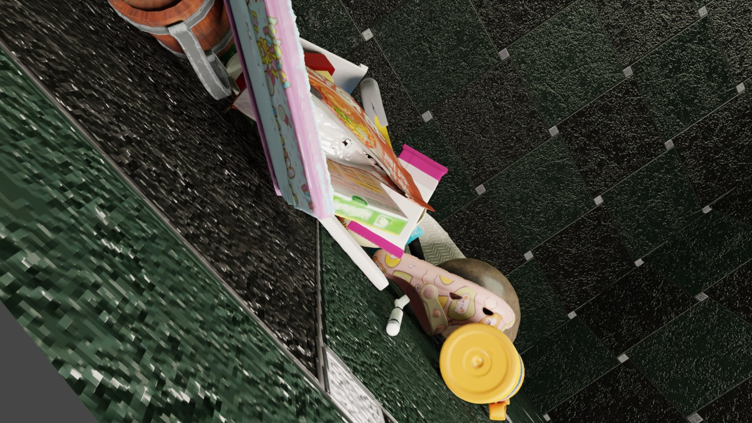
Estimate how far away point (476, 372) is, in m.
0.580
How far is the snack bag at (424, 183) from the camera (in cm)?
65.9
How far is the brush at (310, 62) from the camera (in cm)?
72.3
